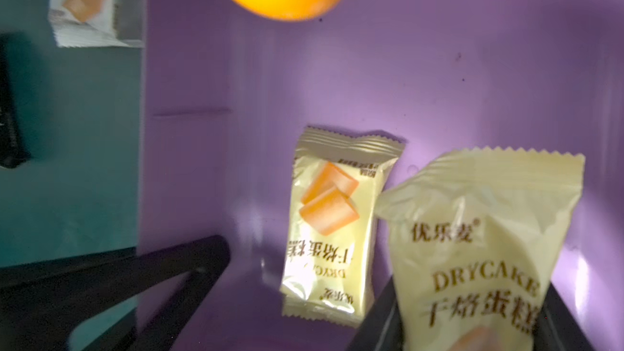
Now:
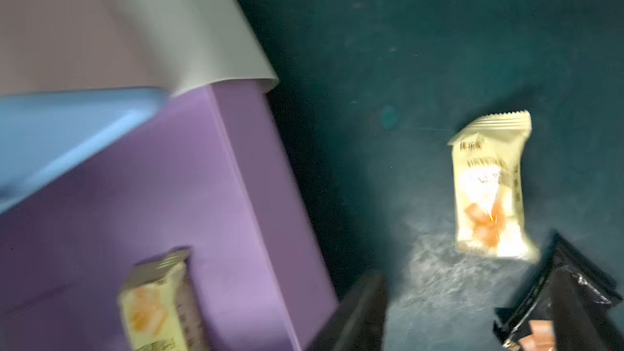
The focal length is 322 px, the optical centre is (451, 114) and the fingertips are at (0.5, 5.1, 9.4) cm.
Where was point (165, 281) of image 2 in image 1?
[372, 174]
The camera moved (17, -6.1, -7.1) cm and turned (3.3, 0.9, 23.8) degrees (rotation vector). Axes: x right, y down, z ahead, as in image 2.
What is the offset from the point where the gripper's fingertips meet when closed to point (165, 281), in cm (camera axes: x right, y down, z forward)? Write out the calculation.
Same point in image 1: (372, 174)
Lens distortion: small
With the camera's turn undone = (372, 174) rotated by (-3.3, -0.9, -23.8) degrees = (401, 222)
Parallax in x = 401 - 165 = 236 px
Pixels from centre = 401 - 451 = -50 px
Depth = (focal length × move right - pixels from centre × move ahead) / parallax = (322 × 17 - (-50) × (-7.1)) / 236 = (5474 - 355) / 236 = 5119 / 236 = 21.7 cm
Right of the camera ≈ -19.4 cm
Down from the camera ≈ 10.6 cm
Offset = (right, down, depth) - fingertips = (-19.4, 10.6, 21.7) - (0.5, 5.1, 9.4) = (-19.9, 5.5, 12.3) cm
Is that point where the fingertips would close? no
